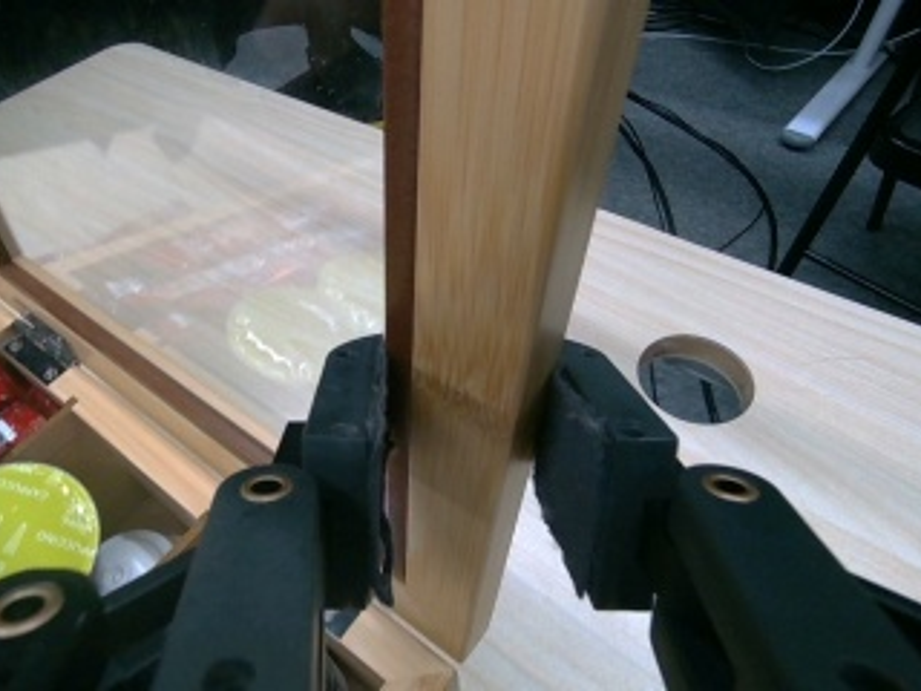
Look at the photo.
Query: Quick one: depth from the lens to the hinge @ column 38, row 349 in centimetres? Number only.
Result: 22.7
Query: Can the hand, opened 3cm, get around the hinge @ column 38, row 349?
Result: yep
